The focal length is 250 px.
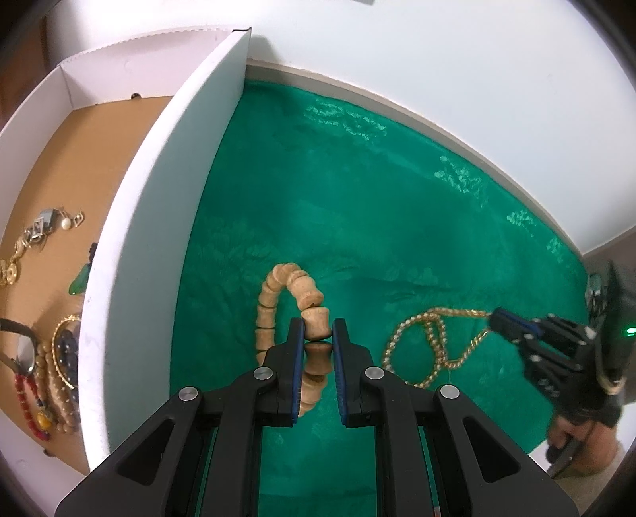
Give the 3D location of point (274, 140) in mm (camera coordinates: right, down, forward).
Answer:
(-45, -131, 238)

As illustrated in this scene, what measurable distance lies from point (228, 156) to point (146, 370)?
20.2 cm

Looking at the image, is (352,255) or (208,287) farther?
(352,255)

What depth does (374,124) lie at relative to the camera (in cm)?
26.6

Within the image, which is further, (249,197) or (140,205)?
(249,197)

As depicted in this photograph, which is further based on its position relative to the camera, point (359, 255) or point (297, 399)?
point (359, 255)

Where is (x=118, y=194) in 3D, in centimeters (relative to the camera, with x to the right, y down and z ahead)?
(-9.1, -3.2, 8.3)

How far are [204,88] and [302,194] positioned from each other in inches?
5.20

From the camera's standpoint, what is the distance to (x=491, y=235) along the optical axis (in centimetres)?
30.1

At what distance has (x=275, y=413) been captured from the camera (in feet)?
0.209

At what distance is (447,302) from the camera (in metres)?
0.237

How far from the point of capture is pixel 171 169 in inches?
4.63

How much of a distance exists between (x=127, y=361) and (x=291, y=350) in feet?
0.264

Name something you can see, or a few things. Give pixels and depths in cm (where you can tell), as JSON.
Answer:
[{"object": "green pendant", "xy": [78, 284]}, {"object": "green cloth", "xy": [358, 199], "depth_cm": 24.3}, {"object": "wooden bead bracelet", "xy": [274, 290]}, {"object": "white wall", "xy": [437, 60]}, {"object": "brown floor", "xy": [92, 159]}, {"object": "white box", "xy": [159, 191], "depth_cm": 10.8}]

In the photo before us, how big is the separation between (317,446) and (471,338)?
20.3 centimetres

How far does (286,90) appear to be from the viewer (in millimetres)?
248

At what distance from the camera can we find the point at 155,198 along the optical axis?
0.105 m

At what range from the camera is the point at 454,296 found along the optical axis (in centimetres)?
24.3
